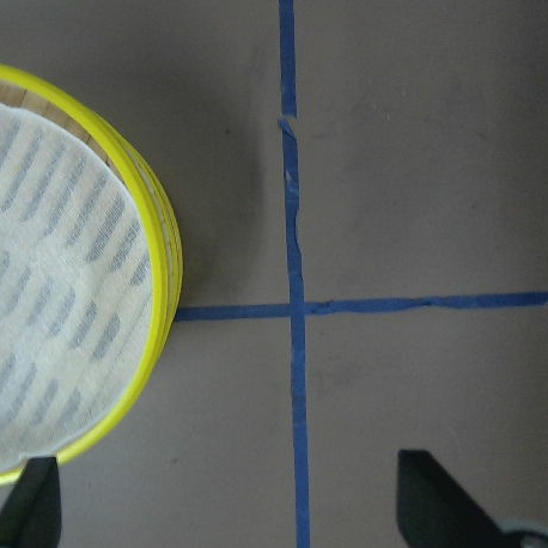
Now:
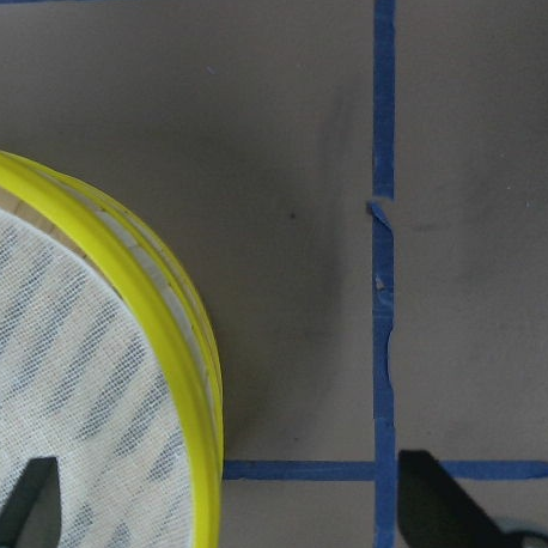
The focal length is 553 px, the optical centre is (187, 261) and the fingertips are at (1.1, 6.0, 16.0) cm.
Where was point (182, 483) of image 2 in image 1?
[150, 285]
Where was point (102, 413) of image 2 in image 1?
[100, 244]
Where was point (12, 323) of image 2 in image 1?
[42, 190]
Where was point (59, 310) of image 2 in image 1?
[71, 180]
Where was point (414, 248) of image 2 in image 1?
[311, 151]
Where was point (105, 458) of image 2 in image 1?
[103, 272]
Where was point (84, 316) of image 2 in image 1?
[86, 183]
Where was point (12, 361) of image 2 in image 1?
[43, 214]
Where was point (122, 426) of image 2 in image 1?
[113, 252]
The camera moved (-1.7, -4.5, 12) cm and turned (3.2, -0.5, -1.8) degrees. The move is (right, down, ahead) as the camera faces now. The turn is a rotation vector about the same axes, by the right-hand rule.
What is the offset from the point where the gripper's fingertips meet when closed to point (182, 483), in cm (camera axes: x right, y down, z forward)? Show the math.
In image 1: (150, 285)
Lens distortion: small
Without the rotation = (150, 285) rotated by (-3.2, 0.5, 1.8) degrees = (153, 315)
Shift in y = 315 - 483 = -168 px
Pixels from centre = 315 - 261 = 54 px
Depth = (focal length * move down - pixels from centre * move ahead) / shift = (553 * (-4.5) - 54 * 12) / (-168) = (-2488.5 - 648) / (-168) = -3136.5 / (-168) = 18.7 cm
Right of the camera = (x - centre x) * depth / focal length = (182 - 187) * 18.7 / 553 = -0.2 cm
Down from the camera = (y - centre y) * depth / focal length = (483 - 261) * 18.7 / 553 = 7.5 cm
From the fingertips = (right, down, depth) - fingertips = (-0.2, 7.5, 18.7) - (1.1, 6.0, 16.0) = (-1.3, 1.5, 2.7) cm
Would the fingertips close on that exact spot? no
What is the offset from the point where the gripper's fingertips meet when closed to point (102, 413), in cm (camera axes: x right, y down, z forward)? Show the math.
In image 1: (100, 244)
Lens distortion: small
Without the rotation = (100, 244) rotated by (-3.2, 0.5, 1.8) degrees = (105, 272)
Shift in y = 272 - 413 = -141 px
Pixels from centre = 272 - 261 = 11 px
Depth = (focal length * move down - pixels from centre * move ahead) / shift = (553 * (-4.5) - 11 * 12) / (-141) = (-2488.5 - 132) / (-141) = -2620.5 / (-141) = 18.6 cm
Right of the camera = (x - centre x) * depth / focal length = (102 - 187) * 18.6 / 553 = -2.9 cm
Down from the camera = (y - centre y) * depth / focal length = (413 - 261) * 18.6 / 553 = 5.1 cm
From the fingertips = (right, down, depth) - fingertips = (-2.9, 5.1, 18.6) - (1.1, 6.0, 16.0) = (-4.0, -0.9, 2.6) cm
Would the fingertips close on that exact spot? no
